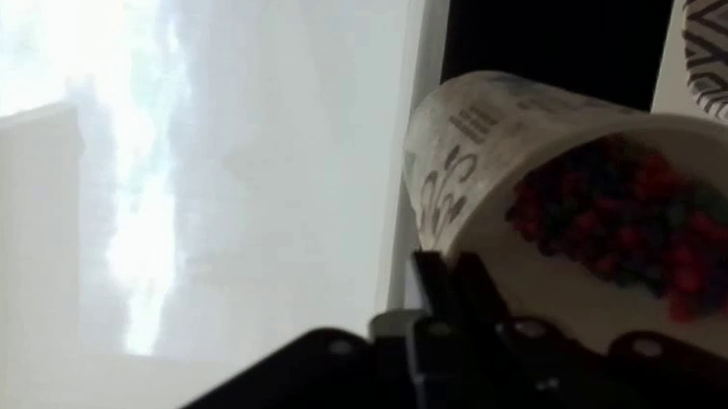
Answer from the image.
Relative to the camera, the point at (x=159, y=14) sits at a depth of 4.2 feet.
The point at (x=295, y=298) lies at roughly 4.7 feet from the camera.
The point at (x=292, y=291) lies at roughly 4.7 feet from the camera.
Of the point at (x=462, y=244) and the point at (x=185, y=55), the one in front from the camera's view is the point at (x=462, y=244).
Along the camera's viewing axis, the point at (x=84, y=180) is 4.4 feet out.
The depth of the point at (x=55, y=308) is 4.7 feet.
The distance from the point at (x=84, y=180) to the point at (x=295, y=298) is 1.6 feet.
